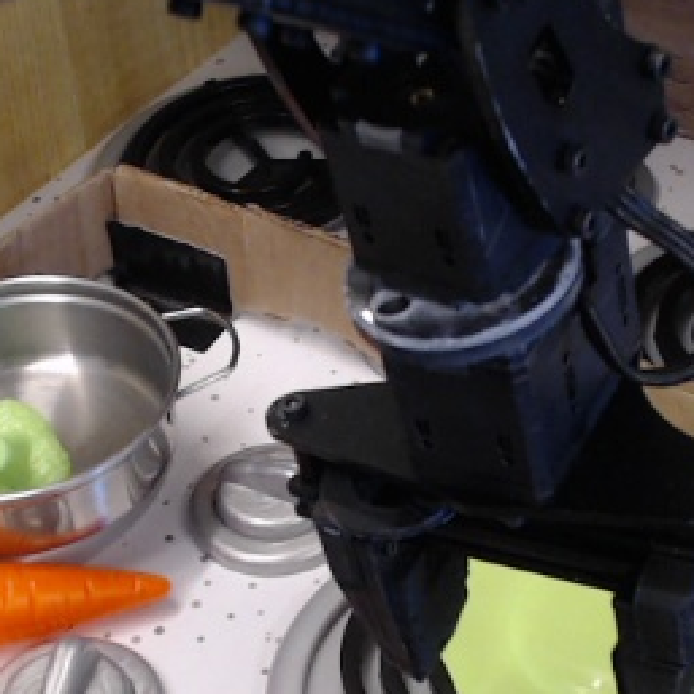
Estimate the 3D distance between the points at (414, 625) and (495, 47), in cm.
15.2
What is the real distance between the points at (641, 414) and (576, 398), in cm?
1.8
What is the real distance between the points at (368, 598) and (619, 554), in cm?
5.7
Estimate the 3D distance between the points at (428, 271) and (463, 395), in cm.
2.7
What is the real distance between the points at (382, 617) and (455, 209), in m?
0.116
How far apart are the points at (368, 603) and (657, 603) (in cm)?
6.8
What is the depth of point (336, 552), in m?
0.328
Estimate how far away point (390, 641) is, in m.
0.346
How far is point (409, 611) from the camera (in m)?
0.342
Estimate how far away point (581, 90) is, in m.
0.241
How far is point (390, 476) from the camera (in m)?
0.307
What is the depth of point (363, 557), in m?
0.325
